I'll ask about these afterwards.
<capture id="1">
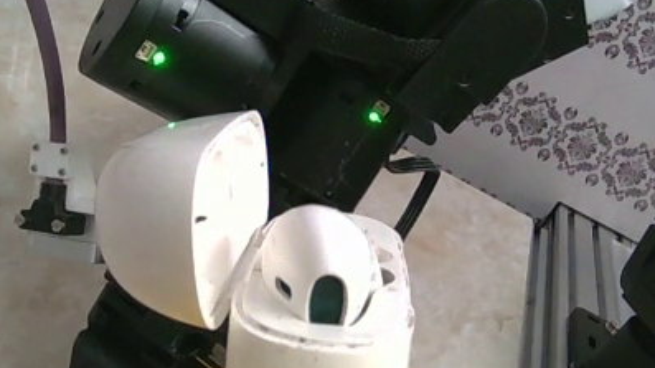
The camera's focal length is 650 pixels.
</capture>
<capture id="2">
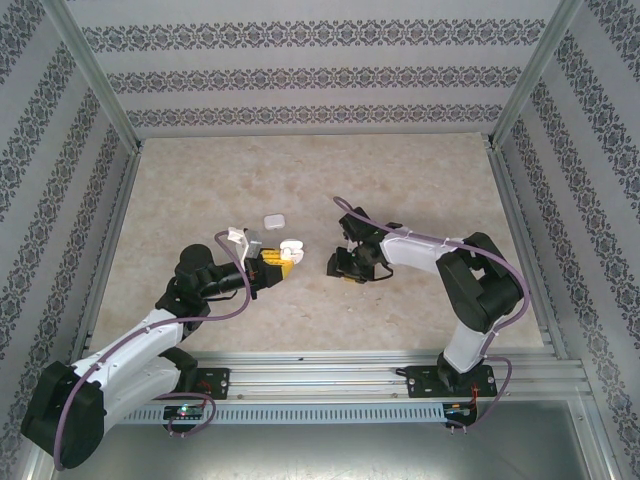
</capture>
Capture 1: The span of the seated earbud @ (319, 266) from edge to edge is 1.4 cm.
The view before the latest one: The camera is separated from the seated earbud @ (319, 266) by 6.7 cm.
